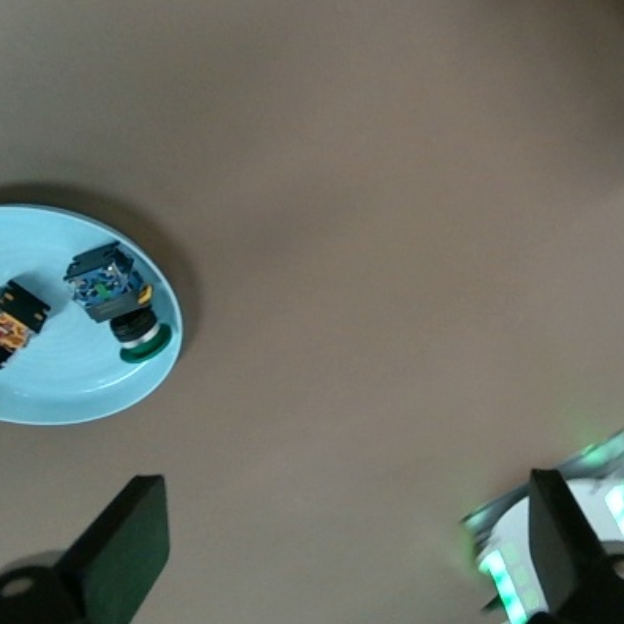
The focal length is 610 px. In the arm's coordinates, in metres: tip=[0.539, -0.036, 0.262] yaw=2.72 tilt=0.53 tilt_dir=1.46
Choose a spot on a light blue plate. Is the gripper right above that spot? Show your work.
Light blue plate: at (67, 378)
Going straight down, the gripper lands at: (294, 117)
Error right in the image ≈ -0.191 m
Error up in the image ≈ -0.187 m
Image right, in the arm's axes = (cos(yaw), sin(yaw)) = (cos(2.72), sin(2.72)) = (-0.912, 0.409)
Image up, in the arm's axes = (-sin(yaw), cos(yaw)) = (-0.409, -0.912)
Move = error right · image right + error up · image up = -0.191 · (-0.912, 0.409) + (-0.187) · (-0.409, -0.912) = (0.251, 0.092) m
Goal = tip + move = (0.539, -0.036) + (0.251, 0.092) = (0.790, 0.056) m
Length of the move = √(0.251² + 0.092²) = 0.267 m
Lined up (within 0.02 m)? 0.267 ≥ 0.02, so no
